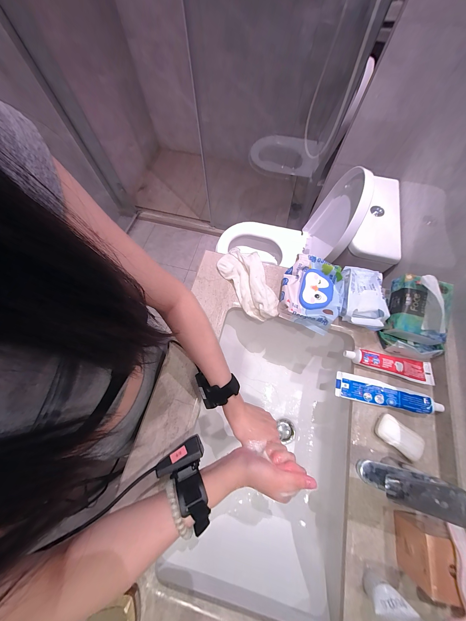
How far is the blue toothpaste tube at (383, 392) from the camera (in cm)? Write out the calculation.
Edges: (335, 383), (444, 410)
True span ≈ 23.0 cm
Apparent span = sqrt((444 - 335)^2 + (410 - 383)^2) = 112 px
Focal length ≈ 210 px
Distance = focal length * true span / apparent span = 210 * 23.0 / 112 = 43.1 cm
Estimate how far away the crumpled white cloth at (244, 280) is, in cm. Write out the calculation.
Edges: (231, 248), (275, 317)
True span ≈ 20.4 cm
Apparent span = sqrt((275 - 231)^2 + (317 - 248)^2) = 82 px
Distance = focal length * true span / apparent span = 210 * 20.4 / 82 = 52.2 cm
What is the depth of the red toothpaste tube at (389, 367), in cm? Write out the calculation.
Edges: (343, 355), (433, 373)
True span ≈ 19.9 cm
Apparent span = sqrt((433 - 343)^2 + (373 - 355)^2) = 92 px
Distance = focal length * true span / apparent span = 210 * 19.9 / 92 = 45.4 cm
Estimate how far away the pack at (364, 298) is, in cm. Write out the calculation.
Edges: (365, 268), (365, 327)
True span ≈ 13.7 cm
Apparent span = 327 - 268 = 59 px
Distance = focal length * true span / apparent span = 210 * 13.7 / 59 = 48.8 cm
